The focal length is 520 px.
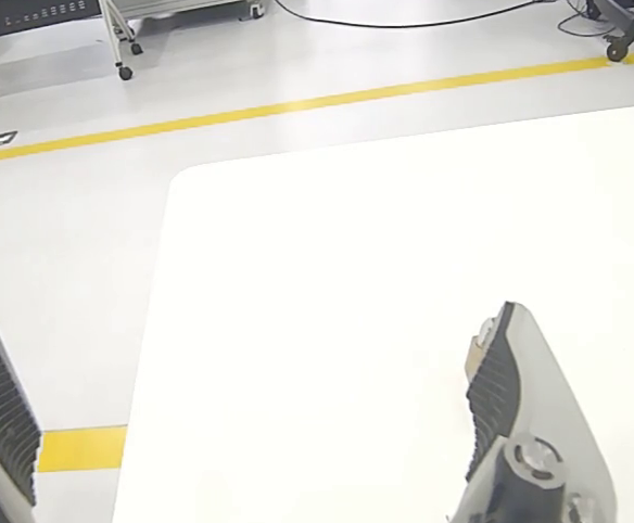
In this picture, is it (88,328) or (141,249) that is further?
(141,249)

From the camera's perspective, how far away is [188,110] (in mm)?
2197

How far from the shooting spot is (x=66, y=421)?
1.106 meters

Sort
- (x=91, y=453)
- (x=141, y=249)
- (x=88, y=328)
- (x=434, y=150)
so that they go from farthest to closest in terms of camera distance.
(x=141, y=249), (x=88, y=328), (x=91, y=453), (x=434, y=150)

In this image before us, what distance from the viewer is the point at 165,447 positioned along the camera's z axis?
0.998ft

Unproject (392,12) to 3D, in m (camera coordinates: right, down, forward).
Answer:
(0.392, -1.308, 2.829)

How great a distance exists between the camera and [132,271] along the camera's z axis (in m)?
1.462

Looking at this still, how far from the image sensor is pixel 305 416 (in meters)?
0.316

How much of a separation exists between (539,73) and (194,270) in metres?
2.086

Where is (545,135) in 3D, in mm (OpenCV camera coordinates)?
(210, -117, 513)

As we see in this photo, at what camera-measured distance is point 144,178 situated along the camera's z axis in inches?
71.88

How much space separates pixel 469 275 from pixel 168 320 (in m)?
0.222

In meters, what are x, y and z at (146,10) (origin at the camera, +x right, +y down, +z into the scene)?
(-0.985, -1.462, 2.932)

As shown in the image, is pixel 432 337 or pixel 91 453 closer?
pixel 432 337

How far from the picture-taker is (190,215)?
1.523 ft

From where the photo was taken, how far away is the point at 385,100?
2.089 meters

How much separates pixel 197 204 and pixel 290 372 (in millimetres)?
208

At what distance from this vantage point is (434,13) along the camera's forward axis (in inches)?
107.63

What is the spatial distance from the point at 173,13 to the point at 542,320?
345.1cm

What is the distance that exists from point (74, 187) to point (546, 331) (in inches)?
72.23

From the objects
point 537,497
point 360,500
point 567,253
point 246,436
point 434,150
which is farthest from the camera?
point 434,150

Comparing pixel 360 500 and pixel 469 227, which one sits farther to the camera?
pixel 469 227

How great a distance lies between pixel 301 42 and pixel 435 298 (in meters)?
2.515
